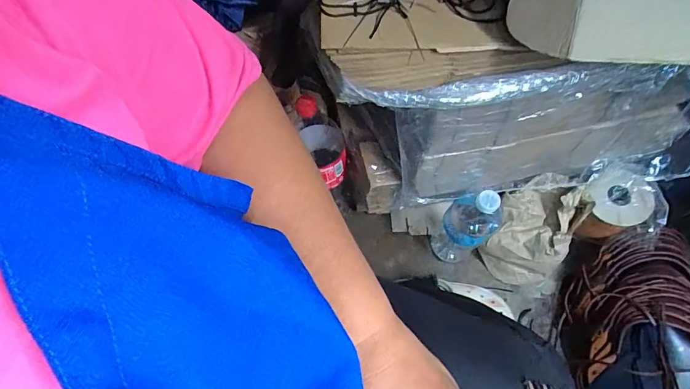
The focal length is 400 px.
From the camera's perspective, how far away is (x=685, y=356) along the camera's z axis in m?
0.618

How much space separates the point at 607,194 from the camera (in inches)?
25.88

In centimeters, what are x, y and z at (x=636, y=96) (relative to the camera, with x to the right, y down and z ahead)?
(34.5, -11.5, 46.8)

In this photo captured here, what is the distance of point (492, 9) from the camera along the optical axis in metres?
0.414

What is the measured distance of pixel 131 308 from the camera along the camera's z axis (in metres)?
0.138

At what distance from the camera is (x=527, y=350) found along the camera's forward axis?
0.302m

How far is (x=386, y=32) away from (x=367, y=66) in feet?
0.126

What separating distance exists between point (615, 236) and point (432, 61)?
512 millimetres

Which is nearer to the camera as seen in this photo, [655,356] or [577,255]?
[655,356]

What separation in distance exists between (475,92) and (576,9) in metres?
0.110

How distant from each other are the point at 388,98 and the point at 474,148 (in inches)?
6.71

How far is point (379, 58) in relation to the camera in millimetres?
411

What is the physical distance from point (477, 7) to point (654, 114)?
319mm

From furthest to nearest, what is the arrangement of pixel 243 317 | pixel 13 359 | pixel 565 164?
pixel 565 164 > pixel 243 317 > pixel 13 359

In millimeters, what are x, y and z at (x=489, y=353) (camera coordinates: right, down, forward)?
(109, 120, 298)

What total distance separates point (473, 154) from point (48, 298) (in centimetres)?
49.8

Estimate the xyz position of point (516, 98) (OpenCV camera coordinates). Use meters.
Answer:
(0.187, -0.104, 0.431)

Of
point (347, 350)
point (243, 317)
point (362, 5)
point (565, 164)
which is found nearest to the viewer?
point (243, 317)

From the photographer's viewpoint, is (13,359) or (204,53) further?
(204,53)

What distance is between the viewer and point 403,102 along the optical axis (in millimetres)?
417

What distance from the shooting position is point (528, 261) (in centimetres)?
69.1

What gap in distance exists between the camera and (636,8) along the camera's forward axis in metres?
0.339

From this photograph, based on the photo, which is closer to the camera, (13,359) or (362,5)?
(13,359)
